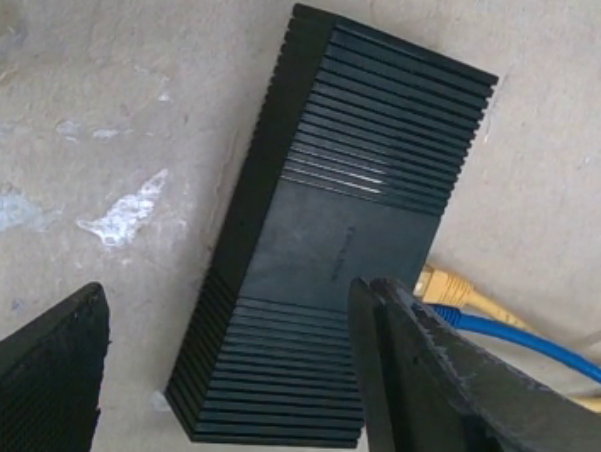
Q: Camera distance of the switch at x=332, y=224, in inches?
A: ~9.0 in
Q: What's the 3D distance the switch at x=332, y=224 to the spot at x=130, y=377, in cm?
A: ~8.7 cm
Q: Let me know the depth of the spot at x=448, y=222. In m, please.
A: ~0.286 m
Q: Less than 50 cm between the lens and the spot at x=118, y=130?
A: yes
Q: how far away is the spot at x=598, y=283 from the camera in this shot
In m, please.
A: ~0.338 m
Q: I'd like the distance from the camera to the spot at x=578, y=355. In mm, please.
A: ~327 mm
